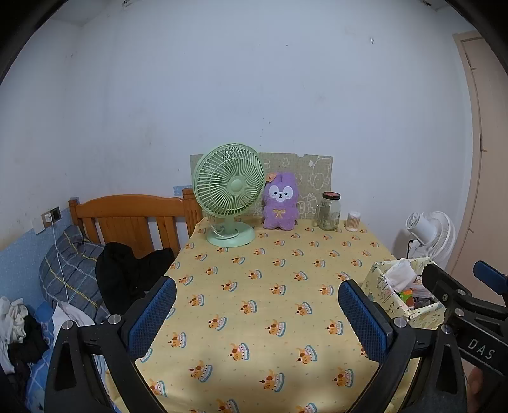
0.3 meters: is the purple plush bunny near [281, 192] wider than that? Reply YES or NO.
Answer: NO
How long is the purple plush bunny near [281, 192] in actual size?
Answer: approx. 0.224 meters
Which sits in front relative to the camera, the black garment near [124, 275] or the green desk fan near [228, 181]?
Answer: the green desk fan
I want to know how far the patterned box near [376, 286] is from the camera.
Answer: approx. 0.327 meters
